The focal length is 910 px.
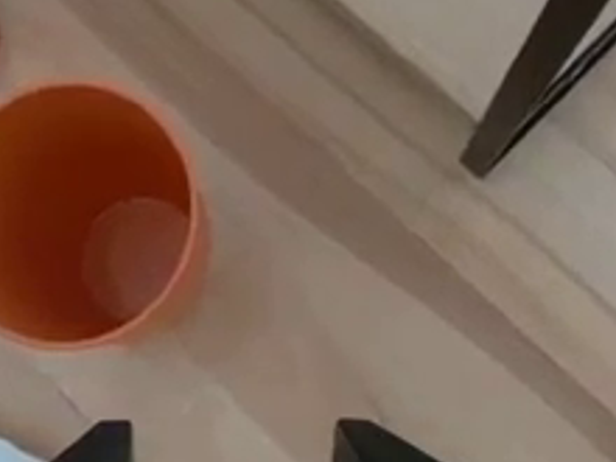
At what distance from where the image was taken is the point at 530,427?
33.9 cm

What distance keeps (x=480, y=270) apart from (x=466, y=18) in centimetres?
9.1

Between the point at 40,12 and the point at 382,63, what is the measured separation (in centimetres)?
14.2

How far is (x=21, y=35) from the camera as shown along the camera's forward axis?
0.375 m

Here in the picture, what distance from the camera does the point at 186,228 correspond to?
354 millimetres

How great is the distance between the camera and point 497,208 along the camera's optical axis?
1.159 ft

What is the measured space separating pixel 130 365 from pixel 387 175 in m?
0.122

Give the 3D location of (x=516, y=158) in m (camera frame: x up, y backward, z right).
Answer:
(0.026, -0.356, 0.075)

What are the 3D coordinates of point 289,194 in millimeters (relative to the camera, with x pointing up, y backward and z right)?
(14, -358, -8)

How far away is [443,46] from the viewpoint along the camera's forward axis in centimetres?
31.6

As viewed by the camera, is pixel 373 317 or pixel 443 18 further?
pixel 373 317

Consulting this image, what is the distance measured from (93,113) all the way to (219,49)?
0.103 metres

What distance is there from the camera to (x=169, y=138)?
25.9 cm

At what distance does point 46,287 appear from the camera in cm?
31.1

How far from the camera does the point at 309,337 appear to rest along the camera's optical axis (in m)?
0.348

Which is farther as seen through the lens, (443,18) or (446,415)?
(446,415)

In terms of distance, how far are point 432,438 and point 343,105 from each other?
0.426ft

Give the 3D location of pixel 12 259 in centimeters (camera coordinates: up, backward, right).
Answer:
(-0.9, -29.4, -9.8)

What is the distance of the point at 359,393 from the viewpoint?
34.4 cm
